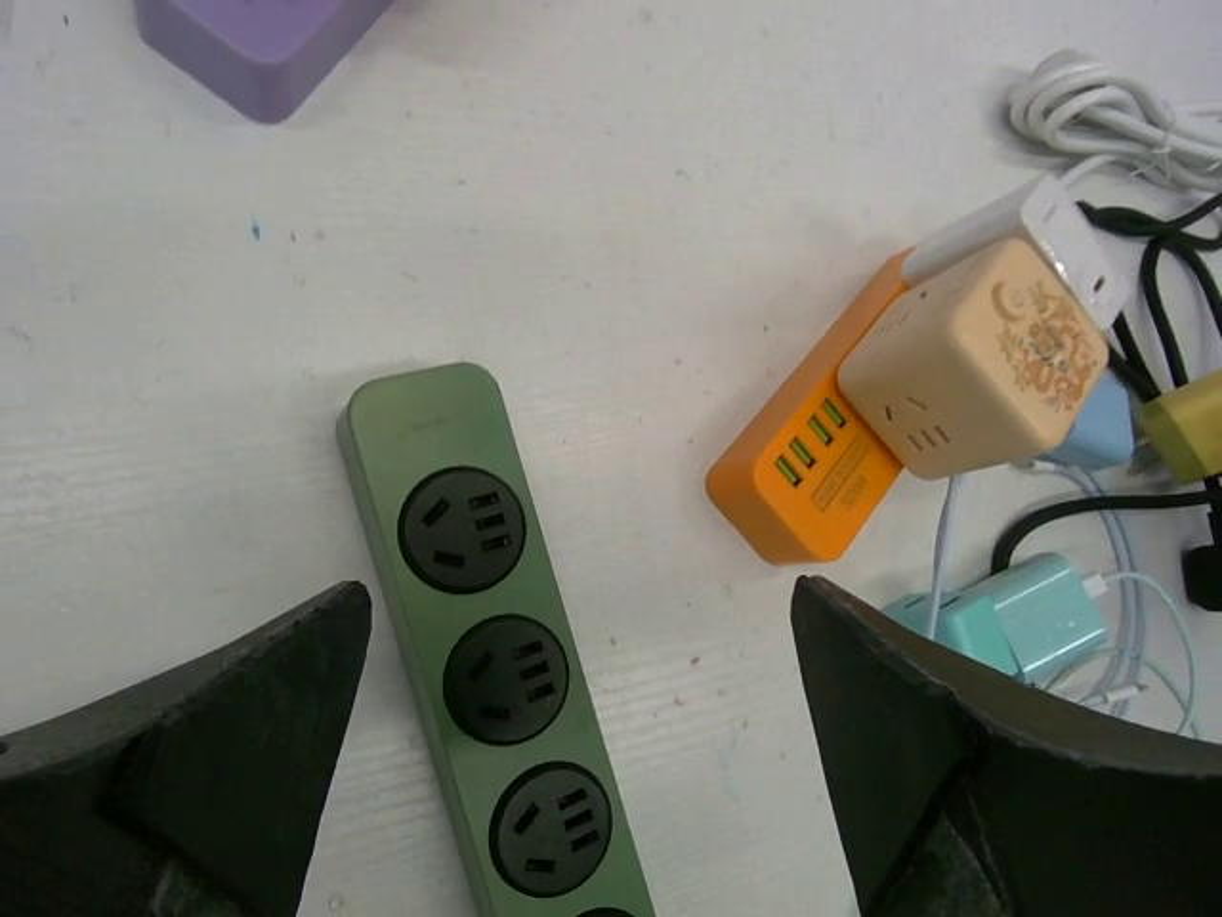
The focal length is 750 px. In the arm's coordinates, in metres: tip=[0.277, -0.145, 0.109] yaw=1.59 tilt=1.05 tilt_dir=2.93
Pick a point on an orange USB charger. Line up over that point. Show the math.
Orange USB charger: at (804, 476)
Spot straight below the gripper: (496, 586)
Error right in the picture ~ 0.110 m
Error up in the picture ~ 0.039 m
Picture right, in the arm's axes = (cos(yaw), sin(yaw)) = (cos(1.59), sin(1.59)) = (-0.019, 1.000)
Picture up, in the arm's axes = (-sin(yaw), cos(yaw)) = (-1.000, -0.019)
Move = error right * picture right + error up * picture up = 0.110 * (-0.019, 1.000) + 0.039 * (-1.000, -0.019) = (-0.041, 0.109) m
Goal = tip + move = (0.277, -0.145) + (-0.041, 0.109) = (0.236, -0.036) m
Distance to move = sqrt((-0.041)**2 + 0.109**2) = 0.116 m
Lined up before the move (within 0.02 m)? 0.116 >= 0.02, so no
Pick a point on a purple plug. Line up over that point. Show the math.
Purple plug: at (260, 52)
Spot straight below the gripper: (496, 586)
Error right in the picture ~ -0.073 m
Error up in the picture ~ 0.148 m
Picture right, in the arm's axes = (cos(yaw), sin(yaw)) = (cos(1.59), sin(1.59)) = (-0.019, 1.000)
Picture up, in the arm's axes = (-sin(yaw), cos(yaw)) = (-1.000, -0.019)
Move = error right * picture right + error up * picture up = -0.073 * (-0.019, 1.000) + 0.148 * (-1.000, -0.019) = (-0.147, -0.076) m
Goal = tip + move = (0.277, -0.145) + (-0.147, -0.076) = (0.130, -0.221) m
Distance to move = sqrt((-0.147)**2 + (-0.076)**2) = 0.165 m
Lined up before the move (within 0.02 m)? 0.165 >= 0.02, so no
